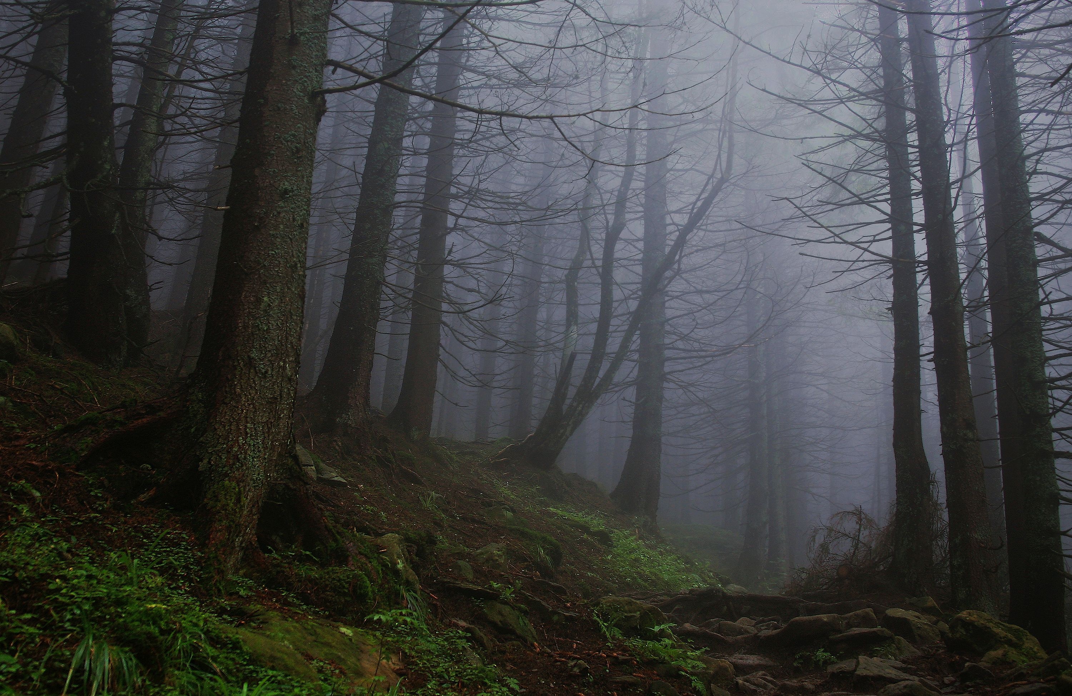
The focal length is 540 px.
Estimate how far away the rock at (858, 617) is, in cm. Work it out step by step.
Endpoints: (843, 624), (875, 616)
Real span ≈ 32.6 cm
Span in pixels = √((875 - 843)² + (624 - 616)²) = 33 px
Distance = focal length × real span / span in pixels = 540 × 32.6 / 33 = 533.5 cm
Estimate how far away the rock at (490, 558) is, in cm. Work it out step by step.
Endpoints: (474, 557), (506, 557)
Real span ≈ 30.8 cm
Span in pixels = 506 - 474 = 32 px
Distance = focal length × real span / span in pixels = 540 × 30.8 / 32 = 519.8 cm
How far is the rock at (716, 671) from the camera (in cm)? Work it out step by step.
Endpoints: (699, 659), (735, 672)
Real span ≈ 29.5 cm
Span in pixels = √((735 - 699)² + (672 - 659)²) = 38 px
Distance = focal length × real span / span in pixels = 540 × 29.5 / 38 = 419.2 cm
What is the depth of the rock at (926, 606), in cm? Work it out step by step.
Endpoints: (906, 602), (941, 611)
Real span ≈ 40.3 cm
Span in pixels = √((941 - 906)² + (611 - 602)²) = 36 px
Distance = focal length × real span / span in pixels = 540 × 40.3 / 36 = 604.5 cm
